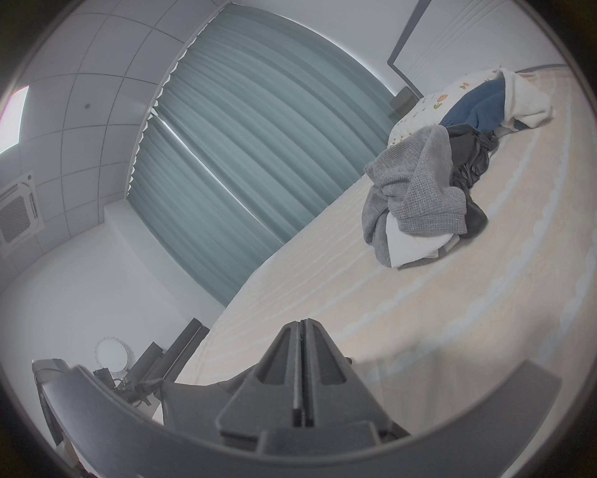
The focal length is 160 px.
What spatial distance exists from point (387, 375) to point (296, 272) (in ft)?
1.59

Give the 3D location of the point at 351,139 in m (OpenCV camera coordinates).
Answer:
(0.451, -0.844, 1.201)

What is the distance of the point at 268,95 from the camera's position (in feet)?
3.66

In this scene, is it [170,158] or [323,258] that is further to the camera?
[170,158]

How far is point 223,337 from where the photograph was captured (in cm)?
61.4

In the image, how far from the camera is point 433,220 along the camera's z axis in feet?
0.47

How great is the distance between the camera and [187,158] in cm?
142.3

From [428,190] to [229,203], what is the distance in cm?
168.9

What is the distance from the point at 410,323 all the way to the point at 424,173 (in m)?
0.17

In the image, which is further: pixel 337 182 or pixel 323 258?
pixel 337 182

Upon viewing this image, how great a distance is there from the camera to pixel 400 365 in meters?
0.12

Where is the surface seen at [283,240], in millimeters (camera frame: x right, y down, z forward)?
(-150, 15, 1636)

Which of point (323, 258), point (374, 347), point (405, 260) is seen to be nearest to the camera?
point (374, 347)

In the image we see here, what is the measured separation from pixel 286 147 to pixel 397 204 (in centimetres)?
137.1

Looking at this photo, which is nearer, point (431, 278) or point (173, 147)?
point (431, 278)

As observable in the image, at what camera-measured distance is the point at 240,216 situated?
5.254 feet

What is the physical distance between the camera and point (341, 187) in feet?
4.46

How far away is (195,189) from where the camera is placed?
1.55 m

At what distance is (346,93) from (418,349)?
5.475 ft

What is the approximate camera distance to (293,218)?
153.3cm

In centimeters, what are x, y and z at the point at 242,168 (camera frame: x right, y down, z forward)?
(-52.8, -66.8, 141.2)

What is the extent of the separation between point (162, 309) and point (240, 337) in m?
2.12

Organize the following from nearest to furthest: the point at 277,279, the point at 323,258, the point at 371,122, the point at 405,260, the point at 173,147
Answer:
the point at 405,260 < the point at 323,258 < the point at 277,279 < the point at 371,122 < the point at 173,147
